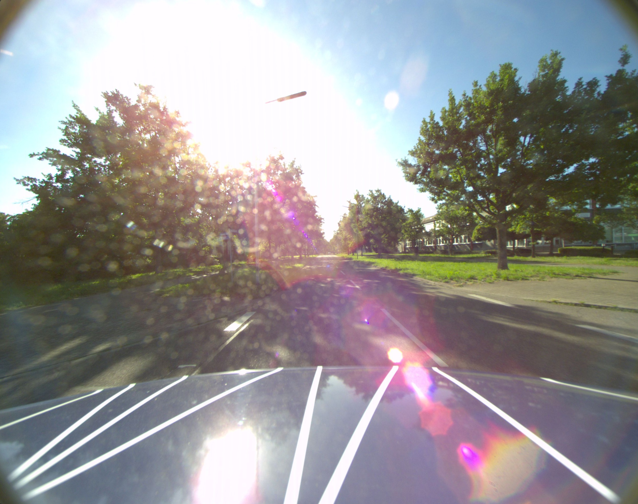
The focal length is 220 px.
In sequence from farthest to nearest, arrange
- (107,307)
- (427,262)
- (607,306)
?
1. (427,262)
2. (107,307)
3. (607,306)

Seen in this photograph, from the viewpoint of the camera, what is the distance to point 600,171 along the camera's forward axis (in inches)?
325

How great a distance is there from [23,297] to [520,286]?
66.1 feet

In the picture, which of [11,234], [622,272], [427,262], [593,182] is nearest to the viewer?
[593,182]

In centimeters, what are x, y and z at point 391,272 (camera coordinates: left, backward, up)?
(-517, -1632, -134)

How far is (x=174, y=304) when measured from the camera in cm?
772

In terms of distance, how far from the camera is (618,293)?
7.22 meters

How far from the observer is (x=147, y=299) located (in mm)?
8786

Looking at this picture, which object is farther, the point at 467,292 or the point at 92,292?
the point at 92,292

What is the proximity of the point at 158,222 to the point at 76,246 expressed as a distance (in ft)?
16.1

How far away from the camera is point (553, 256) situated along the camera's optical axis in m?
20.9

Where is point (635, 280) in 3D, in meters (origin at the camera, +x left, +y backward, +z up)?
(-12.70, -9.02, -1.04)

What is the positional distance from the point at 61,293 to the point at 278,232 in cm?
1347

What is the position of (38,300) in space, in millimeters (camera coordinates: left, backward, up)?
(10779, -8557, -1745)

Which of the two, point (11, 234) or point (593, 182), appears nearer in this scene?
point (593, 182)

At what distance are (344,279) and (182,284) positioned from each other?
931 centimetres

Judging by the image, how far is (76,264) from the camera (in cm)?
1383

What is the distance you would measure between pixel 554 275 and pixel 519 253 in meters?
18.0

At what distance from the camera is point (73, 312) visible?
697cm

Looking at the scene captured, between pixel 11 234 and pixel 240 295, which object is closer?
pixel 240 295

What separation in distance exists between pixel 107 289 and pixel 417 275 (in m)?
16.2

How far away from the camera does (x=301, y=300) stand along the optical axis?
8049 mm

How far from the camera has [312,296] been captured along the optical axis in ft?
28.0
